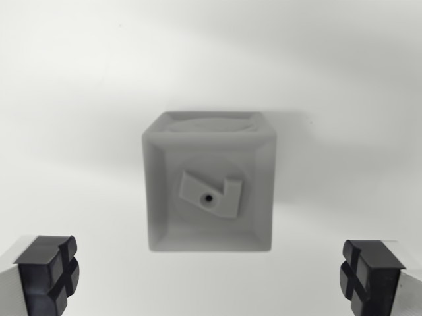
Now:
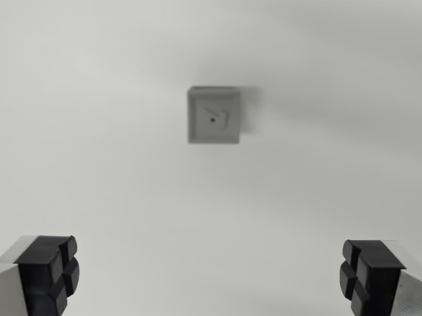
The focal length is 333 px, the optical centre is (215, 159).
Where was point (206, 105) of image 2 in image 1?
[193, 165]
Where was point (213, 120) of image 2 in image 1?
[209, 198]
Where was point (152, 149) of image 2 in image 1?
[90, 232]
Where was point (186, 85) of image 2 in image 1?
[155, 109]
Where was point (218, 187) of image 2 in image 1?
[220, 302]
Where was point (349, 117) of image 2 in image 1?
out of view
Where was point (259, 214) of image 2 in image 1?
out of view
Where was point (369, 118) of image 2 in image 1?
out of view
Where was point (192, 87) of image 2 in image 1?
[166, 112]
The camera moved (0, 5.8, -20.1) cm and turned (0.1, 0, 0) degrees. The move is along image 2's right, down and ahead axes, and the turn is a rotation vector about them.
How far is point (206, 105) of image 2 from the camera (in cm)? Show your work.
Same point in image 1: (193, 165)
Lens distortion: small
With the camera's turn undone = (193, 165) rotated by (-0.1, 0, 0) degrees = (193, 166)
Shift in y = 166 - 105 = 61 px
Pixels from centre = 166 - 159 = 7 px
Depth = (focal length · move down - pixels from centre · move ahead) / shift = (333 · 5.8 - 7 · (-20.1)) / 61 = (1931.4 - (-140.7)) / 61 = 2072.1 / 61 = 34.0 cm
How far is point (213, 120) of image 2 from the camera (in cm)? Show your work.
Same point in image 1: (209, 198)
Lens distortion: small
With the camera's turn undone = (209, 198) rotated by (-0.1, 0, 0) degrees = (209, 199)
Shift in y = 199 - 120 = 79 px
Pixels from centre = 199 - 159 = 40 px
Depth = (focal length · move down - pixels from centre · move ahead) / shift = (333 · 5.8 - 40 · (-20.1)) / 79 = (1931.4 - (-804)) / 79 = 2735.4 / 79 = 34.6 cm
